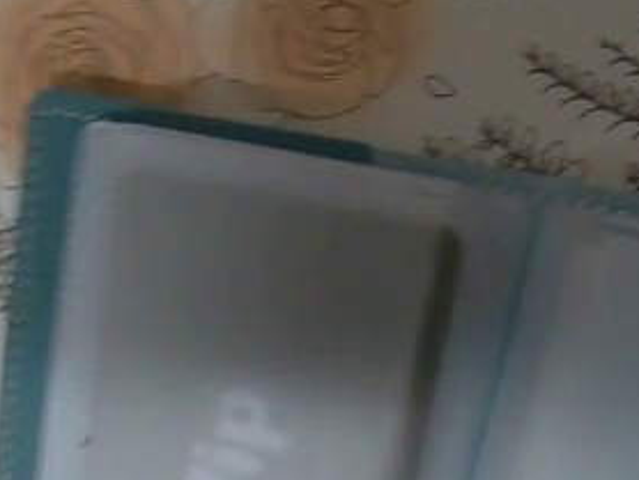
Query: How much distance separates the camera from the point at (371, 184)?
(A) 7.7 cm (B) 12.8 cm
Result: (B)
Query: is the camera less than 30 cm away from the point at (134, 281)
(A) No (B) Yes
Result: (B)
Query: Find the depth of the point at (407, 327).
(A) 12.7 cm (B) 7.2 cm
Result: (A)
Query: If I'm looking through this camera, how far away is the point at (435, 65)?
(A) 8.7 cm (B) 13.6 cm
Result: (B)
